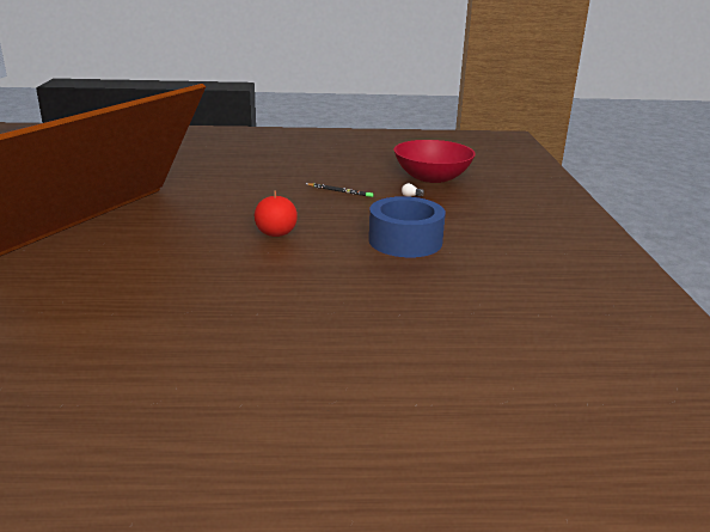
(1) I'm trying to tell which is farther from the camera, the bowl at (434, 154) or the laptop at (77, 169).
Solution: bowl
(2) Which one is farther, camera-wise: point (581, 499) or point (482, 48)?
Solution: point (482, 48)
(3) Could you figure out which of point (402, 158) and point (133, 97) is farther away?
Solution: point (133, 97)
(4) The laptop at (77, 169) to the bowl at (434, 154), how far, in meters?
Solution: 0.64
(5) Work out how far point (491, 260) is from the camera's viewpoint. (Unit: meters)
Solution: 0.91
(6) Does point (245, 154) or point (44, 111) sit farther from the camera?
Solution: point (44, 111)
